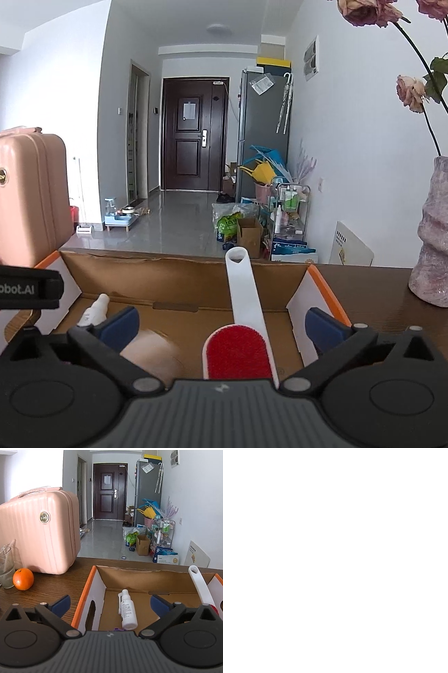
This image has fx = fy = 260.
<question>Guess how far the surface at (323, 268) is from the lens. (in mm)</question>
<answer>435 mm</answer>
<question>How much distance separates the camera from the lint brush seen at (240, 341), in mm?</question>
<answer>183 mm</answer>
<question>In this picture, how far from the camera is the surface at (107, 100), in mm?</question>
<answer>2388 mm</answer>
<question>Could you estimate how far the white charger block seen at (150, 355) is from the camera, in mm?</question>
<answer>231 mm</answer>
